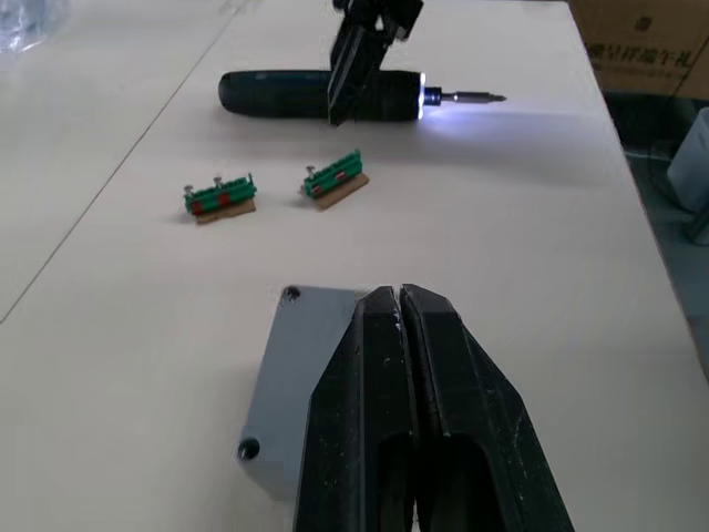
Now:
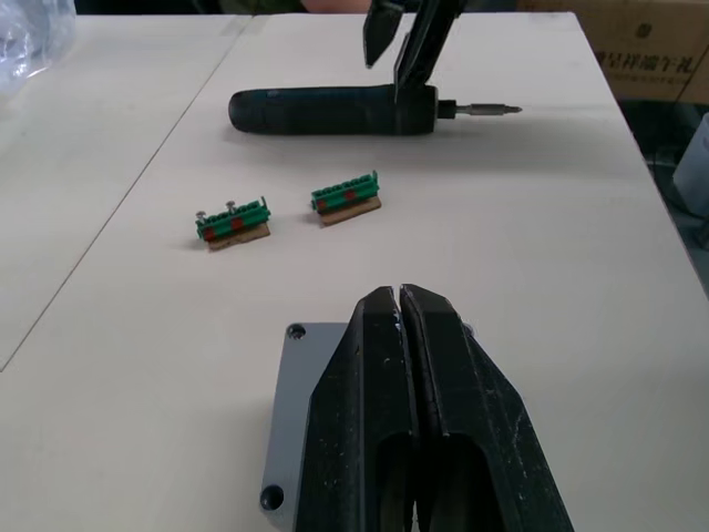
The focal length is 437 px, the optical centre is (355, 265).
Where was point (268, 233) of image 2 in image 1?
[254, 208]
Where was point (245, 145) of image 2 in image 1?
[234, 126]
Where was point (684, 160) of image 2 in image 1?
[678, 155]
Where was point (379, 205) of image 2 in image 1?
[365, 182]
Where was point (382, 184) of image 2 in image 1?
[366, 163]
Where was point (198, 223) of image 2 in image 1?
[186, 197]
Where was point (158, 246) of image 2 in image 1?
[147, 220]
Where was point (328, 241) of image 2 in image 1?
[311, 219]
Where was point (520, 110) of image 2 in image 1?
[504, 99]
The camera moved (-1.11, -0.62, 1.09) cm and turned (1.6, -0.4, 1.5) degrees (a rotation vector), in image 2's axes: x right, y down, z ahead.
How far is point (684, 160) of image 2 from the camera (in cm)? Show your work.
Same point in image 1: (678, 155)
Lens distortion: small
Corrected for the turn = (678, 155) rotated by (-1.6, 0.4, -1.5) degrees = (678, 159)
Disparity in x = 678 - 684 = -6 px, too small to triangulate
Estimated depth: about 121.9 cm
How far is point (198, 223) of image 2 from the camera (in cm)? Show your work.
Same point in image 1: (186, 197)
Lens distortion: small
Corrected for the turn = (186, 197) rotated by (-1.6, 0.4, -1.5) degrees = (189, 214)
Disparity in x = 189 - 198 = -9 px, too small to triangulate
Estimated depth: about 29.1 cm
